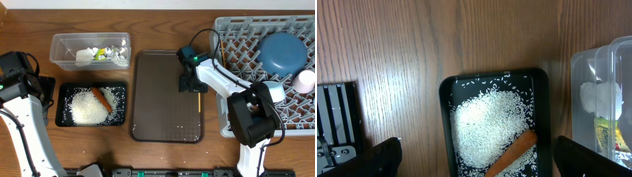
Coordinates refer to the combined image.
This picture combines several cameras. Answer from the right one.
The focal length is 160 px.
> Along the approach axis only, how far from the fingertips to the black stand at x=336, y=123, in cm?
13.9cm
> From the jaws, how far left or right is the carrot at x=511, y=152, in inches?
2.7in right
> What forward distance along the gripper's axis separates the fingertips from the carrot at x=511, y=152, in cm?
14.8cm
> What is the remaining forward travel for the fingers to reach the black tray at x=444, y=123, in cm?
16.9cm
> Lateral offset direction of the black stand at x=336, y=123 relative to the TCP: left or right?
Left
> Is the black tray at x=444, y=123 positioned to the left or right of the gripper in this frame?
Left
